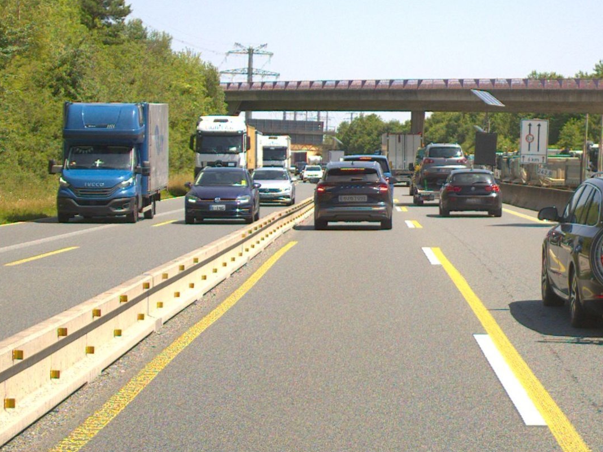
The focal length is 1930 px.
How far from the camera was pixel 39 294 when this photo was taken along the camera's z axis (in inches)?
870

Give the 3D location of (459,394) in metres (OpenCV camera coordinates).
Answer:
(1.05, 1.11, 12.90)

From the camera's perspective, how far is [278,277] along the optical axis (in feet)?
84.5

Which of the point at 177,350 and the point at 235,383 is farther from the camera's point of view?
the point at 177,350

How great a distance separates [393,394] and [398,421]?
54.2 inches

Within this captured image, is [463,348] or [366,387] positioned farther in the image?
[463,348]

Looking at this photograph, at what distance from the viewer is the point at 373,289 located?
911 inches

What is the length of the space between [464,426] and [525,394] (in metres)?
1.53

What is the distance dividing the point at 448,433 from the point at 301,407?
142cm

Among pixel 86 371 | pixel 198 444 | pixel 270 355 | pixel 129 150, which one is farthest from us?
pixel 129 150

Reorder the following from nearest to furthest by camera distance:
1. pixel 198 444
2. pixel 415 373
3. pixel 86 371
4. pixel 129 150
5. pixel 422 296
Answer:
pixel 198 444 → pixel 86 371 → pixel 415 373 → pixel 422 296 → pixel 129 150

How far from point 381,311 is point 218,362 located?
5249 millimetres

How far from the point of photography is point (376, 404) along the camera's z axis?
1225cm

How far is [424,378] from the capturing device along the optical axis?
13733 millimetres

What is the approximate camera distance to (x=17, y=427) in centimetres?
1035

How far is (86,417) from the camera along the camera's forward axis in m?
11.6

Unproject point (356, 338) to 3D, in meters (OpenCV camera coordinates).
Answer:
(0.48, 0.97, 16.73)

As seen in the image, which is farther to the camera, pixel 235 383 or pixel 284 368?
pixel 284 368

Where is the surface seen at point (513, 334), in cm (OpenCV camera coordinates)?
(190, 97, 1732)

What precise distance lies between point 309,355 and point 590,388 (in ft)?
9.24

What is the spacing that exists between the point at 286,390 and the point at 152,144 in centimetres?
3885

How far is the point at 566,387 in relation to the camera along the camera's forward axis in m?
13.4

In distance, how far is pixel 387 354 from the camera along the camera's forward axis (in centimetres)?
1548
